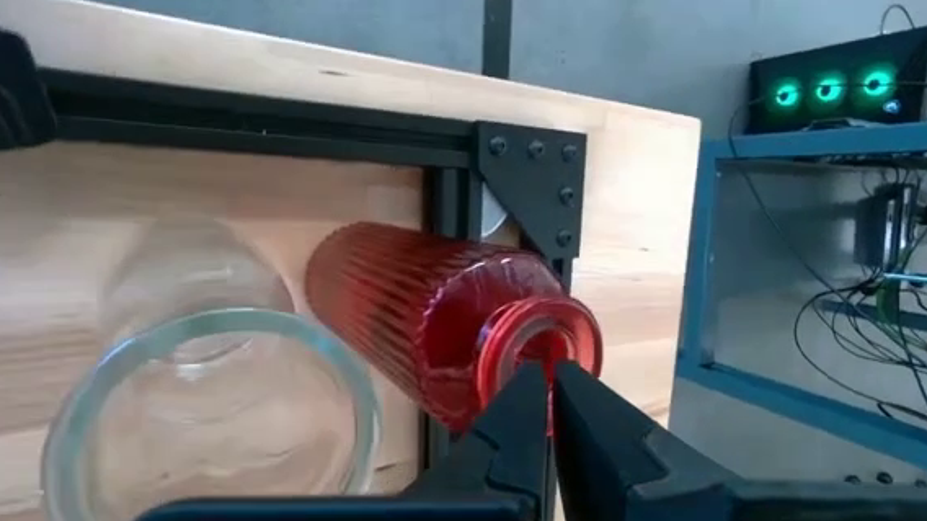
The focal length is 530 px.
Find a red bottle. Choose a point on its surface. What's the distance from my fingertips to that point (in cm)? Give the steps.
Where the fingertips would meet: pixel (549, 383), depth ≈ 10.9 cm
Red bottle: pixel (449, 307), depth ≈ 12.9 cm
Ahead = object depth - fingertip depth = 12.9 - 10.9 = 2.0 cm
Right of the fingertips ≈ -2.2 cm
Down from the fingertips ≈ -1.5 cm
Total distance = √(ahead² + right² + down²) = √(2.0² + (-2.2)² + (-1.5)²) = 3.3 cm
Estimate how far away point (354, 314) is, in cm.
17.2
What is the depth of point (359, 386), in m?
0.229
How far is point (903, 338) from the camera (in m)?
1.827
